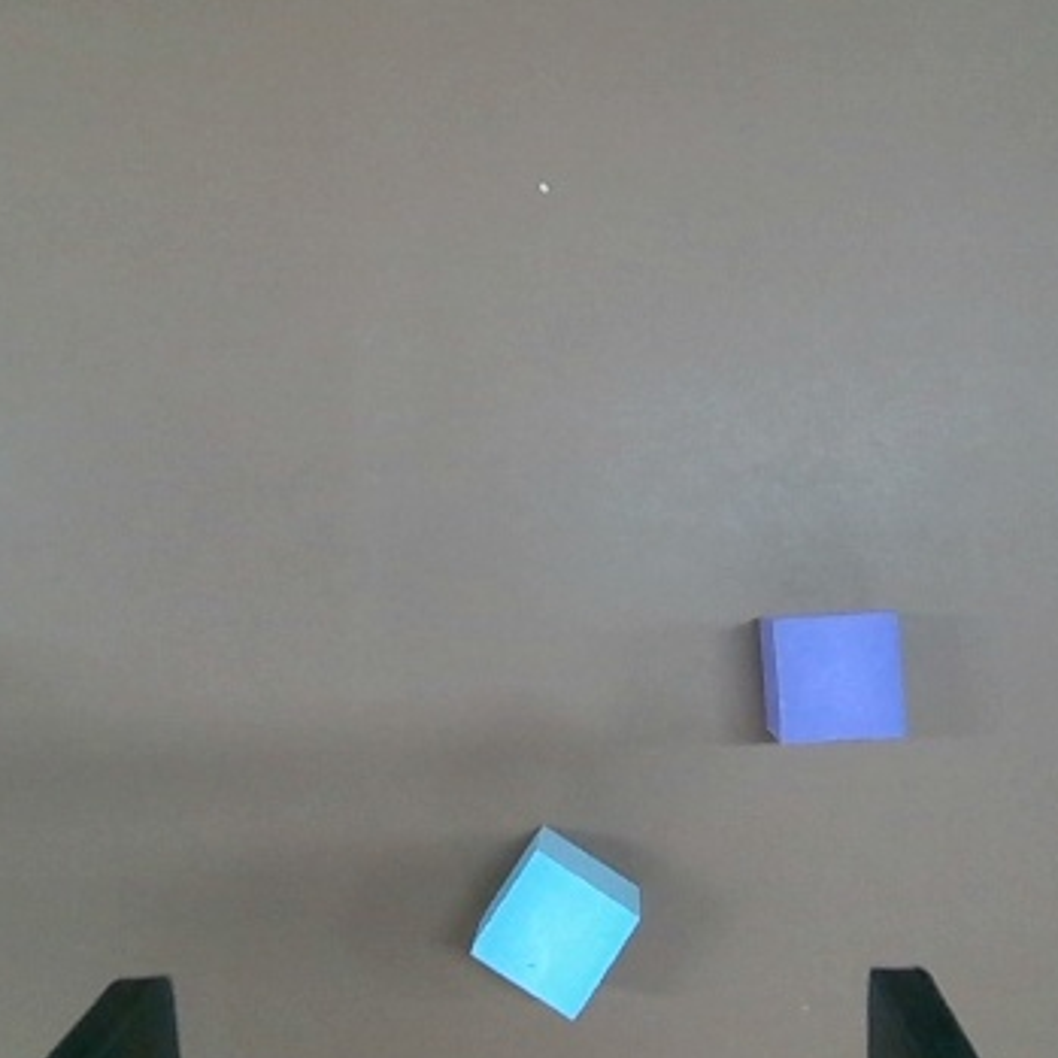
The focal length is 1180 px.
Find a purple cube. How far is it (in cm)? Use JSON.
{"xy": [835, 677], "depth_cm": 55.5}
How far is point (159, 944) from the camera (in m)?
0.616
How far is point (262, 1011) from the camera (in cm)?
61.5
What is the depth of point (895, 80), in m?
0.620
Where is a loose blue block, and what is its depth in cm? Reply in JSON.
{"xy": [559, 923], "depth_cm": 55.6}
